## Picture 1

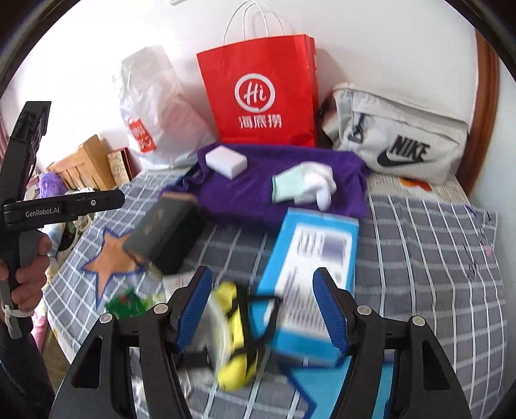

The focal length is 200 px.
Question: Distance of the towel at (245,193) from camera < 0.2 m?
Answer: no

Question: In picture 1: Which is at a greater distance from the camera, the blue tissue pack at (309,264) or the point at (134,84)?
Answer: point at (134,84)

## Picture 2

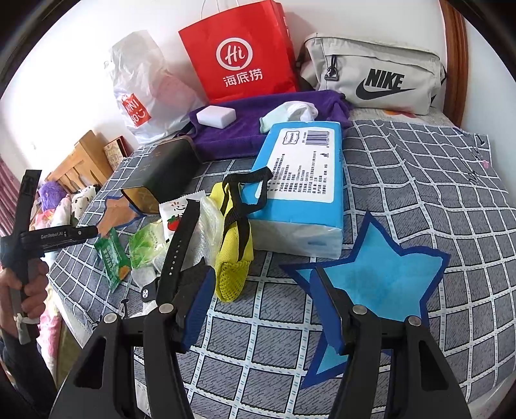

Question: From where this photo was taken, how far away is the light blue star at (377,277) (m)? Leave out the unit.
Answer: 0.146

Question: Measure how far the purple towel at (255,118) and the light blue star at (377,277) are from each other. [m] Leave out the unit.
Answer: 0.375

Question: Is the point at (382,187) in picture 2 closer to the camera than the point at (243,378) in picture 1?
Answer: no

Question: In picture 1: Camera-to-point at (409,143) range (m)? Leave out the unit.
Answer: 0.286

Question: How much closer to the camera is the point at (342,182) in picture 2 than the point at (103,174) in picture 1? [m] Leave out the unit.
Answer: 0.566

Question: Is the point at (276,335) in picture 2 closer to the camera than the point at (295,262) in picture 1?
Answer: yes

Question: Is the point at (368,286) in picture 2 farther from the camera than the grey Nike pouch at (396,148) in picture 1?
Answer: no

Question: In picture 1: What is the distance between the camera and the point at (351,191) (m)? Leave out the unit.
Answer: 0.299

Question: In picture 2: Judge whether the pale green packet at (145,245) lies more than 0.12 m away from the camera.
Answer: yes

